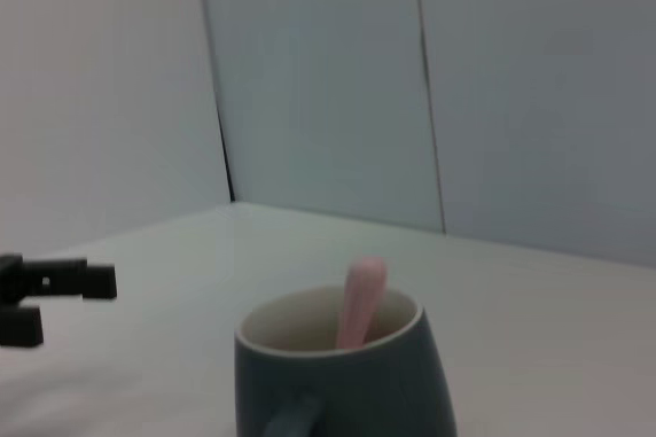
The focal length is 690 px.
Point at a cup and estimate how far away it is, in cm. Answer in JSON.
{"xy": [313, 400], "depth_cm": 25.2}
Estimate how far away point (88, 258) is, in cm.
79.7
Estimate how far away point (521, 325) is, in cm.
46.5
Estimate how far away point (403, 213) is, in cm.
73.9
